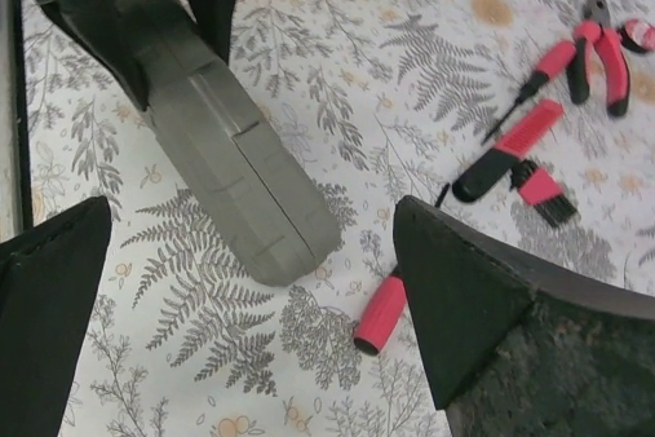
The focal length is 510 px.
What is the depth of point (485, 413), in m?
0.090
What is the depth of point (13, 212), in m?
0.360
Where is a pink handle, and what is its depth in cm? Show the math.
Pixel: (384, 309)
Opposite edges: (366, 307), (396, 322)
Apparent size = √((396 - 366)² + (322 - 307)²) = 34 px
Physical size ≈ 2.2 cm
Distance = focal length · physical size / apparent size = 510 · 2.2 / 34 = 33.0 cm
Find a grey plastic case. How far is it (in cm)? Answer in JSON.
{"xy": [269, 212], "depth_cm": 25.6}
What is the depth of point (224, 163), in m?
0.261
